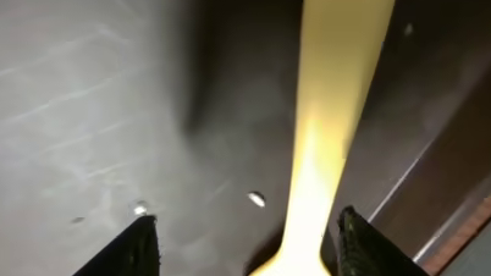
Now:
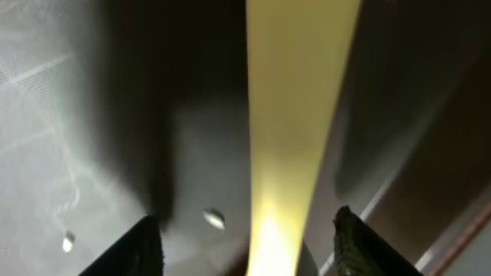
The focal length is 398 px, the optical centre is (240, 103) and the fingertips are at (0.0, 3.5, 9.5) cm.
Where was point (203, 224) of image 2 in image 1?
[247, 203]
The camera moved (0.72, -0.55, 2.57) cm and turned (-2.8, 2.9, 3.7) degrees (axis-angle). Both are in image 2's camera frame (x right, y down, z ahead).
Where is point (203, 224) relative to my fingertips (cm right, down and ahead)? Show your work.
Same point in image 1: (247, 203)
Lens distortion: small
Corrected for the turn = (247, 203) rotated by (2.8, -2.9, -3.7) degrees = (233, 183)
Shift in y = 183 - 224 = -41 px
Pixels from centre = 183 - 103 = 80 px
Depth = (focal length × move down - pixels from centre × move ahead) / shift = (398 × (-0.55) - 80 × 2.57) / (-41) = (-218.9 - 205.6) / (-41) = -424.5 / (-41) = 10.4 cm
Right of the camera = (x - centre x) × depth / focal length = (203 - 240) × 10.4 / 398 = -1.0 cm
Down from the camera = (y - centre y) × depth / focal length = (224 - 103) × 10.4 / 398 = 3.2 cm
From the fingertips = (right, down, depth) - fingertips = (-1.0, 3.2, 10.4) - (0.0, 3.5, 9.5) = (-1.0, -0.3, 0.9) cm
Is that point where the fingertips would close? maybe
